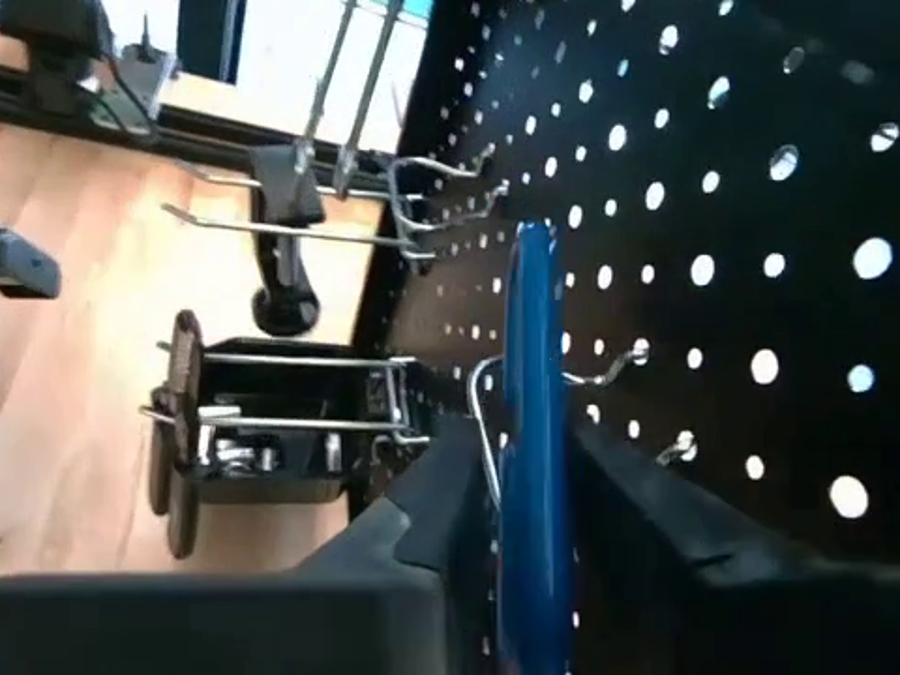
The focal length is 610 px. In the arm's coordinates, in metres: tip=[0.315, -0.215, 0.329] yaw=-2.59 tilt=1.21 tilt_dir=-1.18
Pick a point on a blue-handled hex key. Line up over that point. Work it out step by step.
Blue-handled hex key: pixel (529, 413)
Where the gripper would land: (530, 443)
Error right in the image ~ -0.007 m
Error up in the image ~ -0.005 m, after correcting for the viewing angle (in raw pixels, the point is above the landing spot)
Image right, in the arm's axes = (cos(yaw), sin(yaw)) = (cos(-2.59), sin(-2.59)) = (-0.852, -0.524)
Image up, in the arm's axes = (-sin(yaw), cos(yaw)) = (0.524, -0.852)
Move = error right * image right + error up * image up = -0.007 * (-0.852, -0.524) + (-0.005) * (0.524, -0.852) = (0.003, 0.008) m
Target = tip + move = (0.315, -0.215) + (0.003, 0.008) = (0.318, -0.207) m
Length of the move = sqrt(0.003**2 + 0.008**2) = 0.009 m
Already lined up (within 0.02 m)? 0.009 < 0.02, so yes
